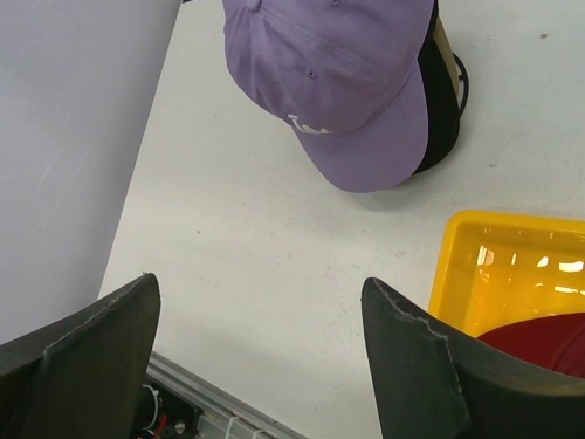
### Tell me whether the yellow tray at pixel x=508, y=268 is left or right of the lavender hat at pixel x=329, y=23 in the image.
right

### To put the yellow tray at pixel x=508, y=268 at the lavender hat at pixel x=329, y=23, which way in the frame must it move? Answer with up or down.
up

